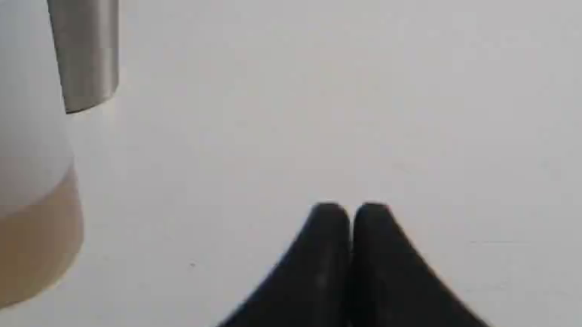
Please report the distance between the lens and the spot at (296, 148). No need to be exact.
Approx. 41 centimeters
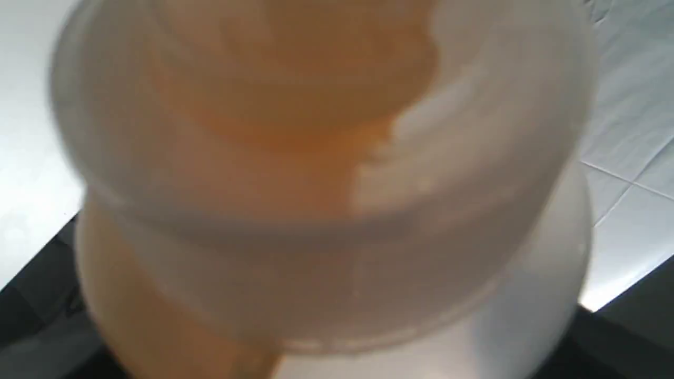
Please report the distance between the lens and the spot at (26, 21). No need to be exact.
Approx. 28 centimeters
